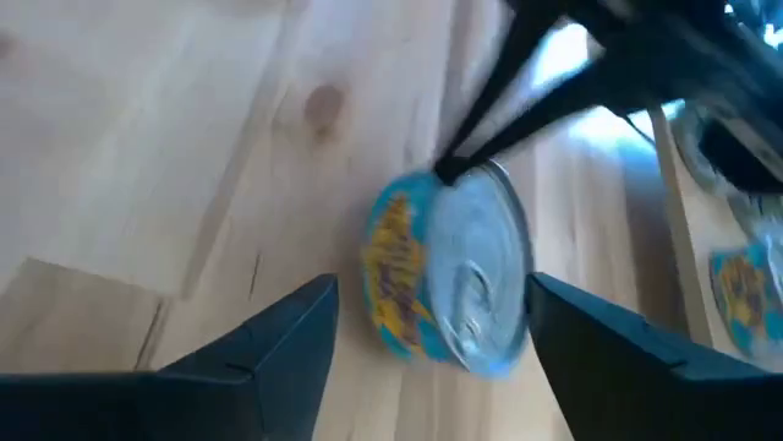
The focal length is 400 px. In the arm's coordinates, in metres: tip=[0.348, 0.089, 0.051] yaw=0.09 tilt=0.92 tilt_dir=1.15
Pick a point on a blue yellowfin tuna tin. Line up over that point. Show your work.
Blue yellowfin tuna tin: at (447, 256)
Spot straight below the gripper: (338, 320)
Offset right in the picture ≈ 0.018 m
Offset up in the picture ≈ 0.016 m
Picture right, in the arm's axes = (cos(yaw), sin(yaw)) = (cos(0.09), sin(0.09)) = (0.996, 0.090)
Picture up, in the arm's axes = (-sin(yaw), cos(yaw)) = (-0.090, 0.996)
Move = offset right × picture right + offset up × picture up = 0.018 × (0.996, 0.090) + 0.016 × (-0.090, 0.996) = (0.016, 0.018) m
Goal = tip + move = (0.348, 0.089) + (0.016, 0.018) = (0.364, 0.107) m
Distance to move = √(0.016² + 0.018²) = 0.024 m
Lined up before moving (within 0.02 m)? 0.024 ≥ 0.02, so no
